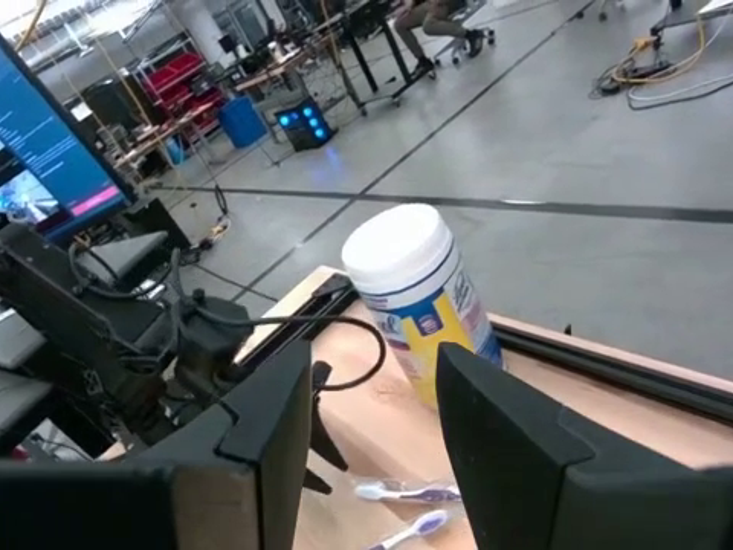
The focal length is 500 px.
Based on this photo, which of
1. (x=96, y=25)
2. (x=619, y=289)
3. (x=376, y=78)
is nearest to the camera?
(x=619, y=289)

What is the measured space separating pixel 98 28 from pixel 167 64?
742 mm

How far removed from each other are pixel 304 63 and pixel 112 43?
200.0cm

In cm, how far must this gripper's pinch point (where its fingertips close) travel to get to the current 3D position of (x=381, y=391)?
53.8

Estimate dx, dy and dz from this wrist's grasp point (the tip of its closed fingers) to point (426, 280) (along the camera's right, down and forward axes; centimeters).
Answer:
(5.2, -1.4, 35.2)

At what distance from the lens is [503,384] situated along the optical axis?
85 mm

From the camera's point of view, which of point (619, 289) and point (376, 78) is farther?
point (376, 78)

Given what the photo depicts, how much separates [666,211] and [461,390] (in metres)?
2.314

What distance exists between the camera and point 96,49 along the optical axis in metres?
4.862

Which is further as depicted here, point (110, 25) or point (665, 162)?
point (110, 25)

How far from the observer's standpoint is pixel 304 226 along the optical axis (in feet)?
11.890

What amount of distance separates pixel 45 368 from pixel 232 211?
12.748 ft

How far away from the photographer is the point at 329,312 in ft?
2.659

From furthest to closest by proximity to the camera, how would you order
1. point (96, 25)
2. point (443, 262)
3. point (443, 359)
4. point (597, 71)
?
1. point (96, 25)
2. point (597, 71)
3. point (443, 262)
4. point (443, 359)

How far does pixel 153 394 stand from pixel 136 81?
551.0cm

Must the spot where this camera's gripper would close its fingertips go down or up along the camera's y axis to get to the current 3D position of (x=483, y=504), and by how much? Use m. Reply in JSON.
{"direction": "down", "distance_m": 0.019}

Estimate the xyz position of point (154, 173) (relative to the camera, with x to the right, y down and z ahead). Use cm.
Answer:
(-270.7, -129.8, 616.5)

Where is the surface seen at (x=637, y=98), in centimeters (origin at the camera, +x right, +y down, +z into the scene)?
(153.5, -100.4, 294.9)

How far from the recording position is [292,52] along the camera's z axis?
5.253 m

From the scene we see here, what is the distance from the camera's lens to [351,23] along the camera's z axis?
483.3 centimetres

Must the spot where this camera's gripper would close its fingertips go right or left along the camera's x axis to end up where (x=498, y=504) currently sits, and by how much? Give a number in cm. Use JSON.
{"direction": "right", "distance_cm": 1.8}

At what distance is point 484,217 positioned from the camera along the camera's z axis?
2.649 metres

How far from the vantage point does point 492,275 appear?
2225 millimetres

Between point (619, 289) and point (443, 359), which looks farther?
point (619, 289)

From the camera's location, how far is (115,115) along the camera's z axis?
5.175 metres

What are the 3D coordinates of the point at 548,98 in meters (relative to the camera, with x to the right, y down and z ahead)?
(1.237, -1.204, 3.498)

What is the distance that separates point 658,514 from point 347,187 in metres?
3.922
